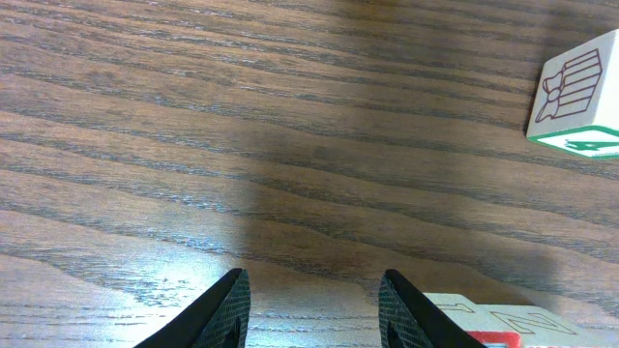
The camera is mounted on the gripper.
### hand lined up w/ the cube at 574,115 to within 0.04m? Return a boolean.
false

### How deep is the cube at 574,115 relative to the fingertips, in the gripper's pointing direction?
Roughly 0.03m.

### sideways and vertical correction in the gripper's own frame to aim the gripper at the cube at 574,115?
Right by 0.09m, then up by 0.05m.

